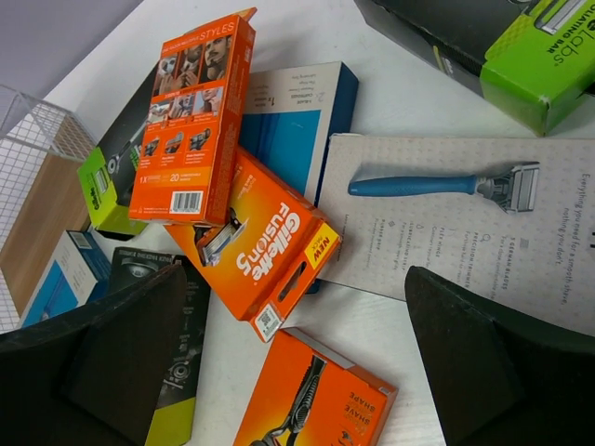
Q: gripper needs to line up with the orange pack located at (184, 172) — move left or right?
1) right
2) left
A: 2
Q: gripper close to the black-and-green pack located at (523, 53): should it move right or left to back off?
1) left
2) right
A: 1
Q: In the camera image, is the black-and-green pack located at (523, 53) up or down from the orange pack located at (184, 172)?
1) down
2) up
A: 2
